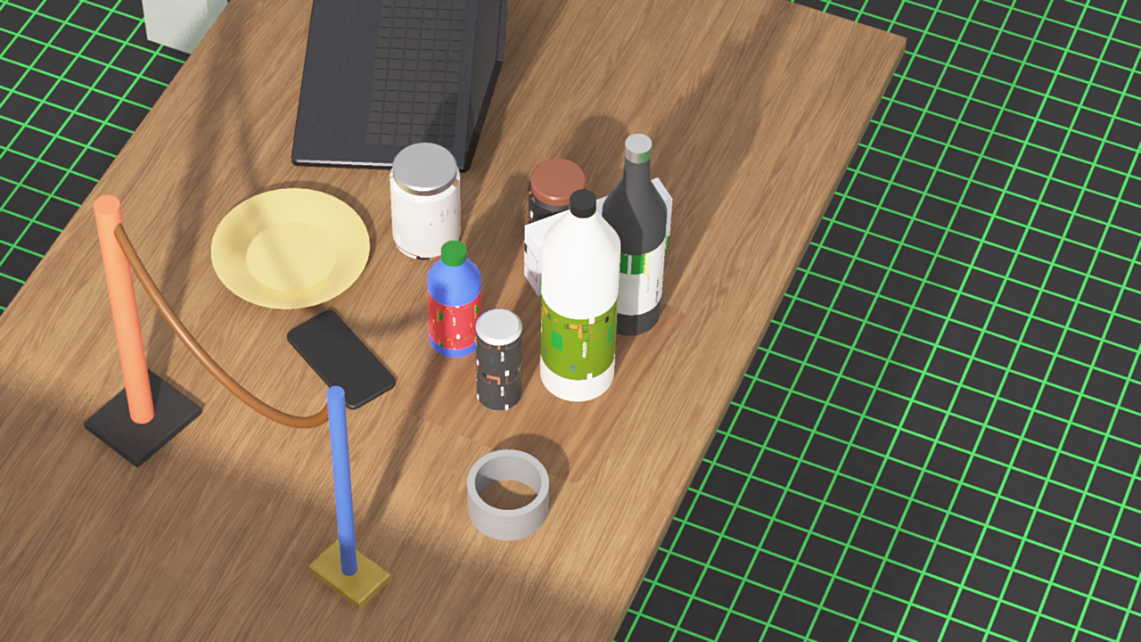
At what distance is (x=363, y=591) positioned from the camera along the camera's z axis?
119.59 inches

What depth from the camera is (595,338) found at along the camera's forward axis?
314.1 centimetres

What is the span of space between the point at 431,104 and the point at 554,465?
1.905 ft

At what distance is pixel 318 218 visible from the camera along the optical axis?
133.41 inches

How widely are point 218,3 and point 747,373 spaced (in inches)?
43.34

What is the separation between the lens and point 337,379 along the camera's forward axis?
3232mm

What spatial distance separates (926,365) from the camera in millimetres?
4221

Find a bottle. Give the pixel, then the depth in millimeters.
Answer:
[579, 301], 3083 millimeters

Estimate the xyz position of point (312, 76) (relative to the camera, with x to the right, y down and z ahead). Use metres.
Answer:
(-0.334, -0.317, 3.536)

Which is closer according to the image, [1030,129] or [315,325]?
[315,325]

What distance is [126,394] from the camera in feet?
10.509

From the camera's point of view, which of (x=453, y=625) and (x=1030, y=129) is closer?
(x=453, y=625)

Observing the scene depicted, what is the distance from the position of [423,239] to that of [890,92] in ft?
4.851

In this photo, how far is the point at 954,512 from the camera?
13.280ft

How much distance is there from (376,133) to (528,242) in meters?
0.307

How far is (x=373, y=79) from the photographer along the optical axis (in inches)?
139.14

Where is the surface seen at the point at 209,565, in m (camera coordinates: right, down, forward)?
(-0.406, 0.275, 3.073)

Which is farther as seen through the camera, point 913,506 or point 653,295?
point 913,506
